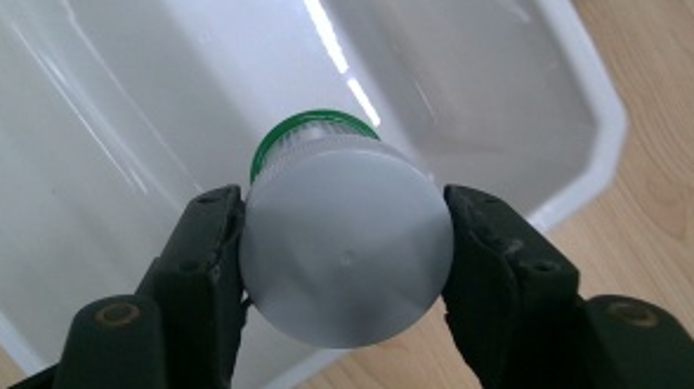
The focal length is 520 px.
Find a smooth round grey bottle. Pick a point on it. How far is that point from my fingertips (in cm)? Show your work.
Where the fingertips would meet: at (341, 229), depth ≈ 11.2 cm
Smooth round grey bottle: at (345, 260), depth ≈ 8.8 cm
Ahead = object depth - fingertip depth = 8.8 - 11.2 = -2.4 cm
Right of the fingertips ≈ -0.1 cm
Down from the fingertips ≈ 0.4 cm
Distance = √(ahead² + right² + down²) = √((-2.4)² + (-0.1)² + 0.4²) = 2.4 cm
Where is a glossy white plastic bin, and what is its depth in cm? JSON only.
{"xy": [38, 95], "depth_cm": 25.4}
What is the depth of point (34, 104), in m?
0.255
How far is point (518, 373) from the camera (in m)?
0.074
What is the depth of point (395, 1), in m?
0.242
